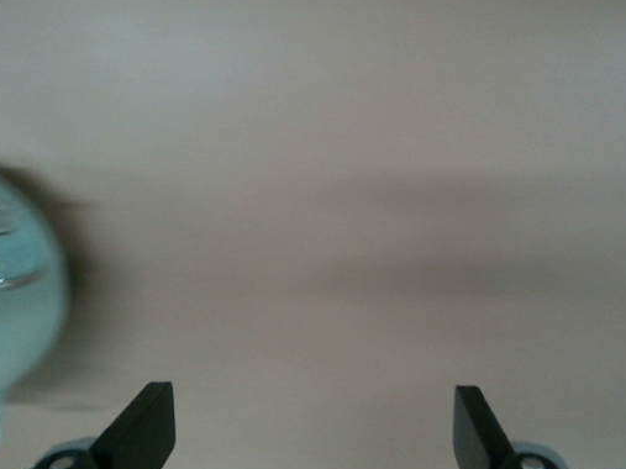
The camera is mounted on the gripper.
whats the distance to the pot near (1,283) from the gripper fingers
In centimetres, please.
Approximately 35.8 cm.

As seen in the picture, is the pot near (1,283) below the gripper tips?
No.

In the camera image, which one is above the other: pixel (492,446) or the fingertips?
The fingertips.

